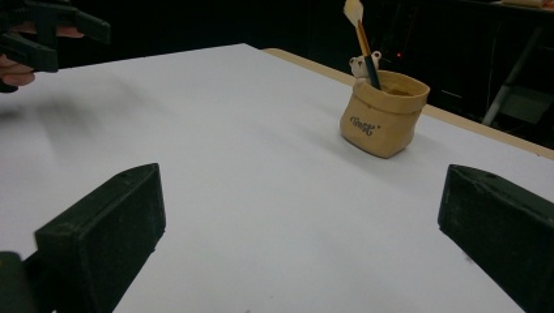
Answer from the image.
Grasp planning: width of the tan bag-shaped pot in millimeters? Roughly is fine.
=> Looks like 72 mm.
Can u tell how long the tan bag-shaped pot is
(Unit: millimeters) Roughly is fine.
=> I'd put the tan bag-shaped pot at 101 mm.
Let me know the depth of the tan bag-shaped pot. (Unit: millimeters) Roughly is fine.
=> Depth: 294 mm.
